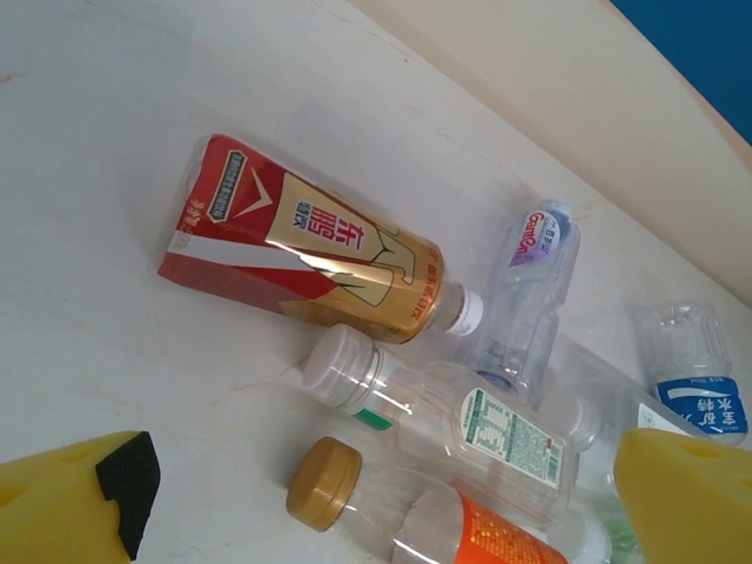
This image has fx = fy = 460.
1. Is the copper-red bottle's width under 6 in?
Yes.
2. Depth of the copper-red bottle from the viewer (inches)? Round it.
8 in.
